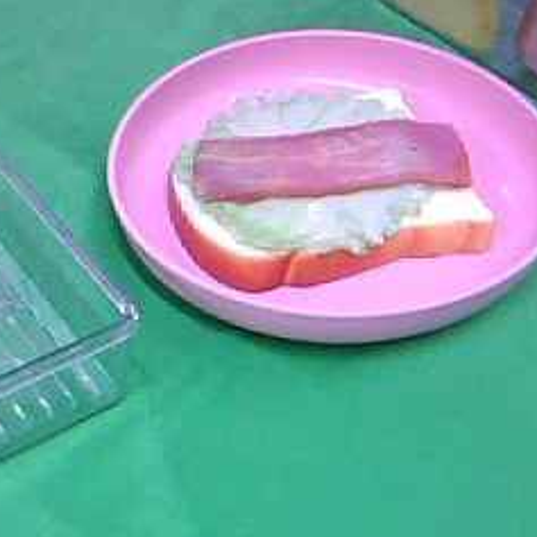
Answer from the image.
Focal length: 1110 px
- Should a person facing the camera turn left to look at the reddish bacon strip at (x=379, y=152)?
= yes
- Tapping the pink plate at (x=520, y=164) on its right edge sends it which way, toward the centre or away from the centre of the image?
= toward the centre
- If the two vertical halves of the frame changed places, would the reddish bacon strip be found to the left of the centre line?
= yes
